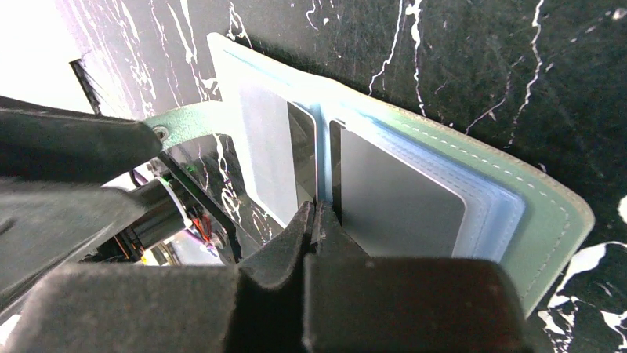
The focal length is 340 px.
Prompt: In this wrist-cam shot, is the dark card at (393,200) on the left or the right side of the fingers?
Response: Right.

